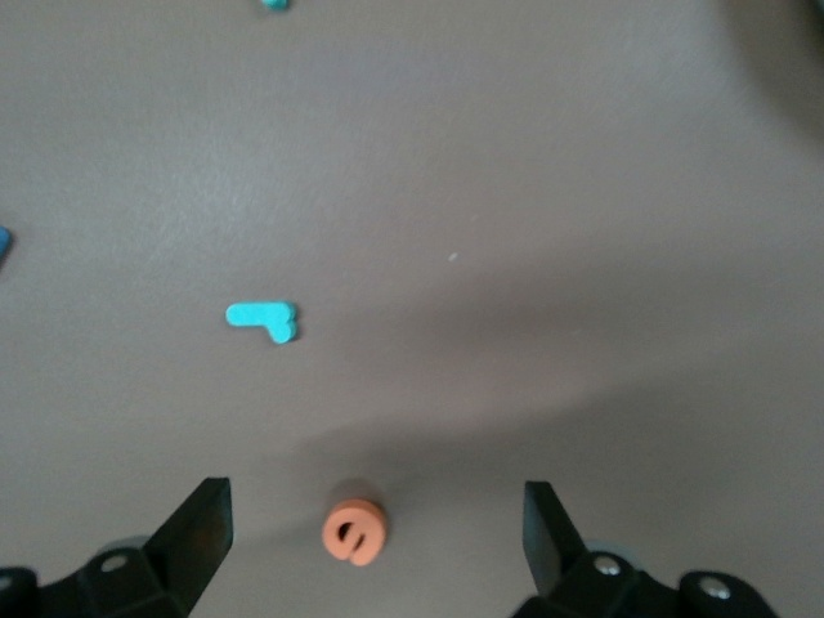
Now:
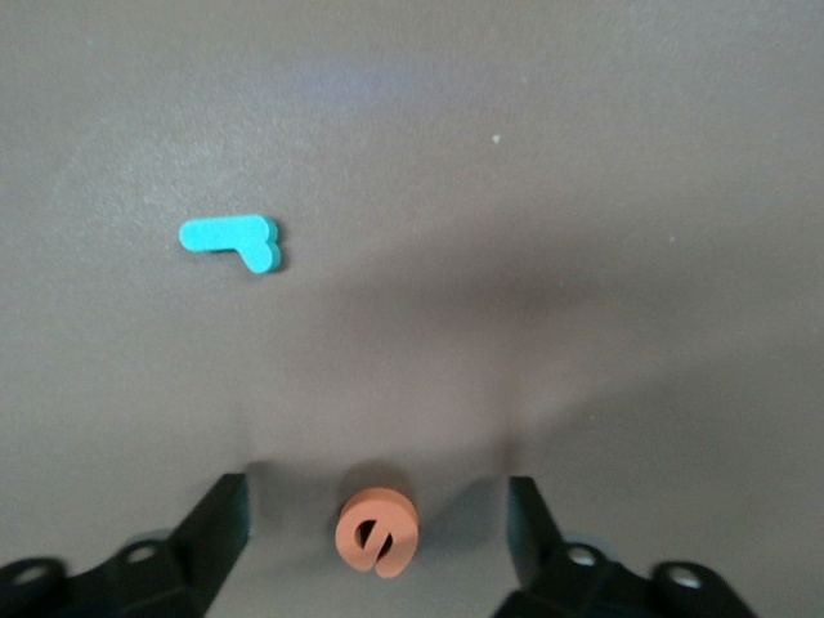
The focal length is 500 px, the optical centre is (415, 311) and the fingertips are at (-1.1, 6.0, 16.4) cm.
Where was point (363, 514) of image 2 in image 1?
[344, 518]
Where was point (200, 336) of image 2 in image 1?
[233, 385]
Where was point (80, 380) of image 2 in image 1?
[141, 411]
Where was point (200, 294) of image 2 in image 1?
[236, 356]
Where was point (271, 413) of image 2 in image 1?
[280, 439]
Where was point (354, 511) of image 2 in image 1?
[338, 515]
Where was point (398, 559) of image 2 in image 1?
[368, 552]
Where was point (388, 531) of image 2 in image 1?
[361, 531]
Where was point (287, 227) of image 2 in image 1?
[303, 309]
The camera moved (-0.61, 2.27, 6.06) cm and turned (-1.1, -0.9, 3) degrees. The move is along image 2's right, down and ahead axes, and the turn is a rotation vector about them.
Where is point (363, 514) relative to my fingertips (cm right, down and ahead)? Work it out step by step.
In image 1: (344, 518)
Lens distortion: small
With the camera's turn undone = (344, 518) rotated by (1.1, 0.9, -3) degrees = (363, 510)
Shift in y = 510 − 514 = -4 px, too small to triangulate
Estimated depth ≈ 15.2 cm
Right of the camera = (x − centre x) × depth / focal length = (363 − 415) × 15.2 / 500 = -1.6 cm
Down from the camera = (y − centre y) × depth / focal length = (514 − 311) × 15.2 / 500 = 6.2 cm
From the fingertips = (right, down, depth) − fingertips = (-1.6, 6.2, 15.2) − (-1.1, 6.0, 16.4) = (-0.5, 0.2, -1.2) cm
Between the fingers? yes
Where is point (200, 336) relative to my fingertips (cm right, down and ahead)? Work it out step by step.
In image 1: (233, 385)
Lens distortion: small
With the camera's turn undone = (233, 385) rotated by (1.1, 0.9, -3) degrees = (246, 384)
Shift in y = 384 − 336 = 48 px
Pixels from centre = 384 − 311 = 73 px
Depth = (focal length × move down − pixels from centre × move ahead) / shift = (500 × 2.27 − 73 × 6.06) / 48 = (1135 − 442.38) / 48 = 692.62 / 48 = 14.4 cm
Right of the camera = (x − centre x) × depth / focal length = (200 − 415) × 14.4 / 500 = -6.2 cm
Down from the camera = (y − centre y) × depth / focal length = (336 − 311) × 14.4 / 500 = 0.7 cm
From the fingertips = (right, down, depth) − fingertips = (-6.2, 0.7, 14.4) − (-1.1, 6.0, 16.4) = (-5.1, -5.3, -2.0) cm
Between the fingers? no
